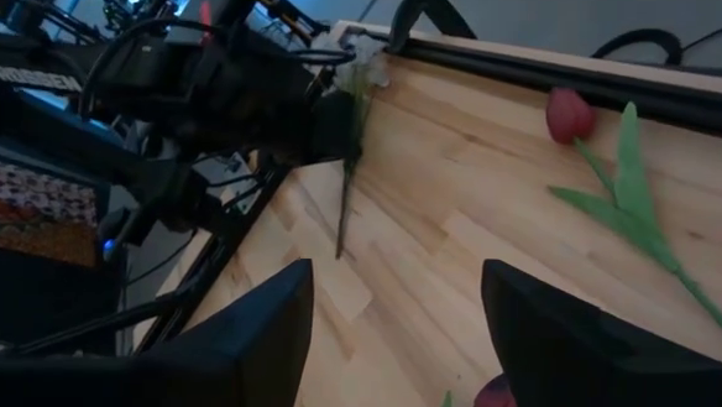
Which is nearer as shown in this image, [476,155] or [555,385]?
[555,385]

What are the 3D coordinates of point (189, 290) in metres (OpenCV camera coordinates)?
(-0.284, 0.144, 0.666)

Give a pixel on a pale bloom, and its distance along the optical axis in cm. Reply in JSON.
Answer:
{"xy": [371, 67], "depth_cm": 56.8}

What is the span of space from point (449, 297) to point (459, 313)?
1.8 centimetres

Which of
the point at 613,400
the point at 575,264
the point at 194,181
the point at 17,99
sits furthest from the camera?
the point at 194,181

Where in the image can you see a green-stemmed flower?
(345, 167)

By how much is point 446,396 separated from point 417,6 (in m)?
0.460

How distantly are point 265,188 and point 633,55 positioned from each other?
1.226 m

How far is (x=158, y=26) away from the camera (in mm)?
381

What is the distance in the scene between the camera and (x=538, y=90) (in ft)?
1.217

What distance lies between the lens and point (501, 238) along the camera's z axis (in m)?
0.337

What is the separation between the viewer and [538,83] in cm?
36.1

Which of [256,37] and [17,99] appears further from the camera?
[17,99]

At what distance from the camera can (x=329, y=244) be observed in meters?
0.497

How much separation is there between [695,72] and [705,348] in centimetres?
18.6

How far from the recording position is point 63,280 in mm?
3263

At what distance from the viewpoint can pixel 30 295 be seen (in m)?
2.935

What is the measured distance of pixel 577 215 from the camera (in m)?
0.300

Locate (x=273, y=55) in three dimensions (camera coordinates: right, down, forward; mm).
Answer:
(-80, -137, 372)
